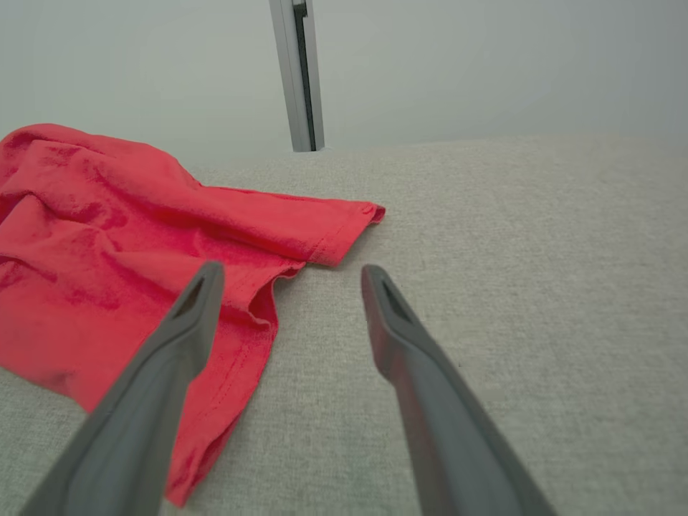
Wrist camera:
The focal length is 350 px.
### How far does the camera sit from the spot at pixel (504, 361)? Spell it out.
one hundred seventy-three millimetres

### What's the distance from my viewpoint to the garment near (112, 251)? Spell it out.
two hundred two millimetres

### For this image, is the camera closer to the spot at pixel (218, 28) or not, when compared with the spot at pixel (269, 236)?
no

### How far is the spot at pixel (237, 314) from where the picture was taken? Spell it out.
one hundred seventy-one millimetres

